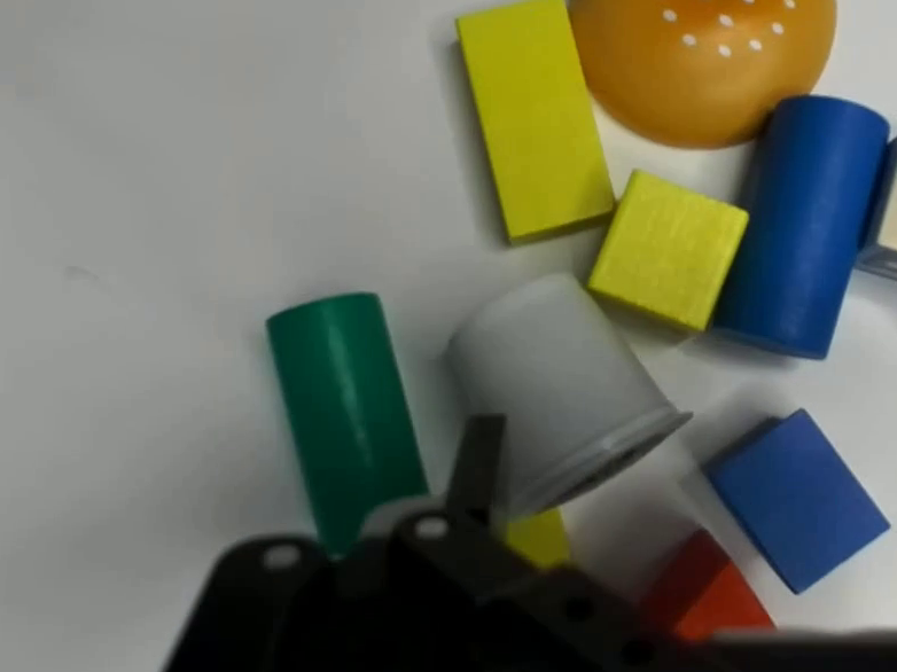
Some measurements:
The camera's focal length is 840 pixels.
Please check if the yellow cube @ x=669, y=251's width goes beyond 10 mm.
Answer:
yes
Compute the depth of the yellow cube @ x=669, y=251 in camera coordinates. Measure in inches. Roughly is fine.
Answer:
Depth: 8 in.
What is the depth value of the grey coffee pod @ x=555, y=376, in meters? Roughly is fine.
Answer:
0.18 m or so.
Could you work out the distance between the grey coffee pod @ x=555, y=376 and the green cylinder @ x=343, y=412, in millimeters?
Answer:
approx 53 mm
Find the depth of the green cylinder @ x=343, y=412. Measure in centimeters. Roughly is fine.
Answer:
It's 20 cm away.
